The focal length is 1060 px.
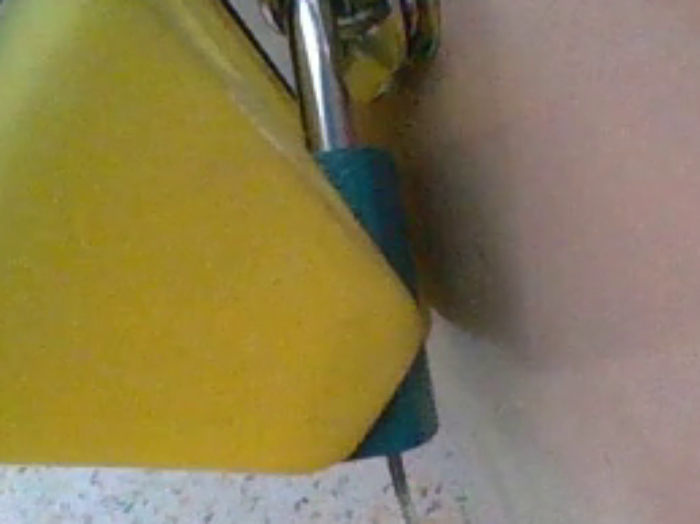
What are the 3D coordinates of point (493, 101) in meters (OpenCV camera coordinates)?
(0.011, -0.012, 0.081)

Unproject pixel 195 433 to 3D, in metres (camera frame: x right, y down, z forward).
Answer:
(-0.010, 0.012, 0.072)

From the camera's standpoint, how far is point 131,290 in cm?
6.6

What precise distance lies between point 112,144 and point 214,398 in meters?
0.02

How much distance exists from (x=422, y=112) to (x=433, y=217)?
1.2 centimetres

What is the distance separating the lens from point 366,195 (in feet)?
0.28

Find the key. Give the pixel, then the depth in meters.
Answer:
(409,417), 0.082 meters

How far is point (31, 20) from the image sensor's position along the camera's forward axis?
5.9 cm

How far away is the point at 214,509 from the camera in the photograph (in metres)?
0.23

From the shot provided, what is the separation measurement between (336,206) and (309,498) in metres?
0.15

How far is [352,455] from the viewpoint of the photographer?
0.08m

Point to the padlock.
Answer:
[358,190]

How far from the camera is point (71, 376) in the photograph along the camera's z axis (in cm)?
6.6

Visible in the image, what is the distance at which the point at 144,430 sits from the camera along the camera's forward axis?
0.07 meters

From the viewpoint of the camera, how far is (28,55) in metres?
0.06
